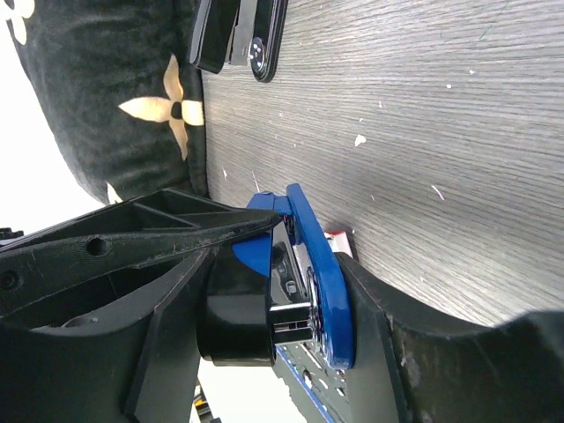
> is the surface at <134, 94> nearer to camera compared to the surface at <385, 297>
no
> Tell me whether the surface at <295, 174> is closer to the camera than the surface at <352, 93>.
no
> What is the distance between the camera and the surface at <99, 299>? Answer in millimetres. Roughly is fine. Leave out the unit.
167
> how much further back is the surface at <164, 58> compared to the surface at <441, 79>
Answer in millimetres. Roughly is fine. Leave out the unit.
310
